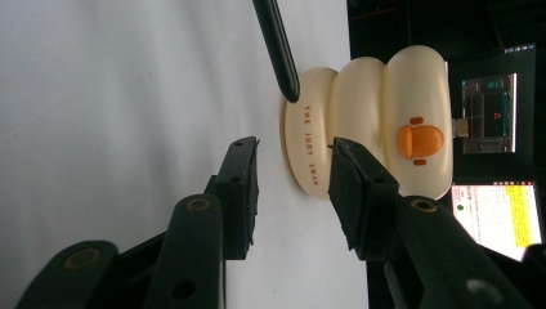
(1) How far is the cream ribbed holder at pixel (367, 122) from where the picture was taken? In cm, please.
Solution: 15.8 centimetres
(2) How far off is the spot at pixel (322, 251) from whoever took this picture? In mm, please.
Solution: 252 millimetres
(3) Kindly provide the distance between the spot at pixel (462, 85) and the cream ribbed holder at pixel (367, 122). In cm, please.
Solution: 194.4 centimetres
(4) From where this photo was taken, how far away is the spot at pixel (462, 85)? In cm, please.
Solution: 170.1 centimetres
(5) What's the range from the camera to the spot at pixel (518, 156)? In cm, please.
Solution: 180.6 centimetres
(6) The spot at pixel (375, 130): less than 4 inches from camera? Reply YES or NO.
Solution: NO
